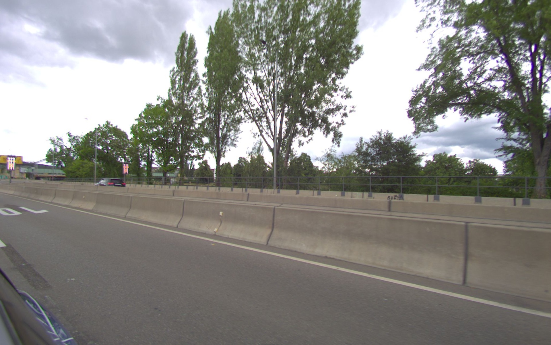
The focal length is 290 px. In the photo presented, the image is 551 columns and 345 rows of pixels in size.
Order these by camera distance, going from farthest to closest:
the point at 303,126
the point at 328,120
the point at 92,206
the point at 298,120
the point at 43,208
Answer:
1. the point at 303,126
2. the point at 298,120
3. the point at 328,120
4. the point at 43,208
5. the point at 92,206

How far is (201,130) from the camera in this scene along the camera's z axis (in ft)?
125

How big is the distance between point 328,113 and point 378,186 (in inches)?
290

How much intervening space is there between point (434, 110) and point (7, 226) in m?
22.4

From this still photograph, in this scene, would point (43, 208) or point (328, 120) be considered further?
point (328, 120)

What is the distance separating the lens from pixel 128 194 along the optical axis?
1085 centimetres

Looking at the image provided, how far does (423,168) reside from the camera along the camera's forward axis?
23.1m

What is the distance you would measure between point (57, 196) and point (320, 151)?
22565 millimetres

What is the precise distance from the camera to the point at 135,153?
46.4 m

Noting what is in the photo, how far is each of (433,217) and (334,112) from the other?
2181cm

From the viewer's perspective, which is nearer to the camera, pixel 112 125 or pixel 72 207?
pixel 72 207

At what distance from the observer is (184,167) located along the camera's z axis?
123 ft

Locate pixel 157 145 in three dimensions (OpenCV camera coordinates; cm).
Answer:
(-1624, -355, 4093)

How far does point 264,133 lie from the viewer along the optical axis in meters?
32.1

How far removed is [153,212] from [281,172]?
1818 cm

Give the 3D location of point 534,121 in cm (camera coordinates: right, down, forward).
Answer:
(1484, -273, 1614)

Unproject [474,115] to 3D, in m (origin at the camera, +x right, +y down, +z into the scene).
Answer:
(13.68, -3.68, 19.31)

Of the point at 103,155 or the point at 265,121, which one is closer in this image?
the point at 265,121

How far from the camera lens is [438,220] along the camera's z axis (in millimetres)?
4158

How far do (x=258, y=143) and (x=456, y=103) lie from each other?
21.2 metres

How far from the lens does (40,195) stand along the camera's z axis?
1980cm

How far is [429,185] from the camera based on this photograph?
22.1 m

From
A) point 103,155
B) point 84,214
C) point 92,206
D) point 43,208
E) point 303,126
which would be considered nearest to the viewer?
point 84,214
